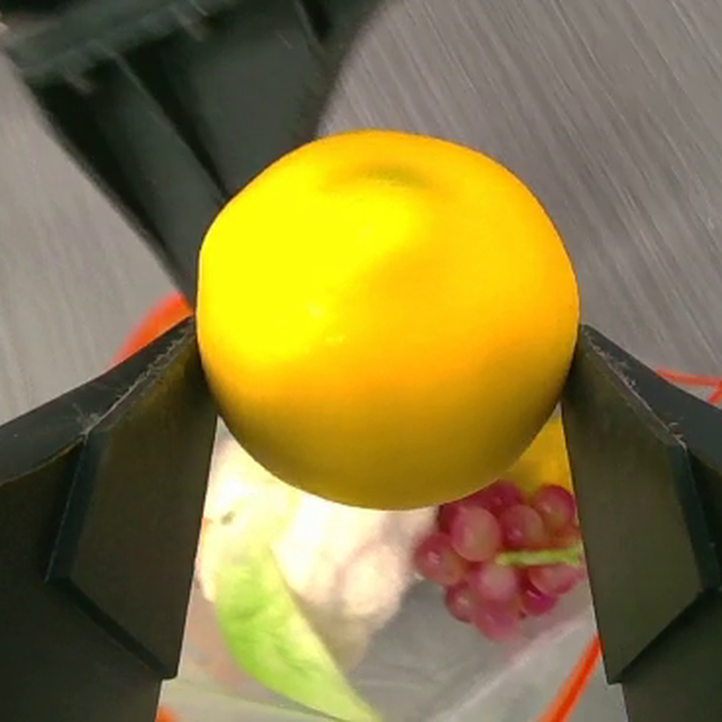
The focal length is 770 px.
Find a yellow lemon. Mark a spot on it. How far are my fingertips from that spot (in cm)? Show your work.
Where the fingertips would meet: at (393, 344), depth ≈ 14.9 cm
Yellow lemon: at (390, 290), depth ≈ 10.9 cm
Ahead = object depth - fingertip depth = 10.9 - 14.9 = -4.0 cm
Right of the fingertips ≈ 0.0 cm
Down from the fingertips ≈ -1.2 cm
Total distance = √(ahead² + right² + down²) = √((-4.0)² + 0.0² + (-1.2)²) = 4.2 cm
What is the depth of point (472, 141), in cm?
46.5
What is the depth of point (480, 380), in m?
0.113
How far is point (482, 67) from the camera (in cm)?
47.8
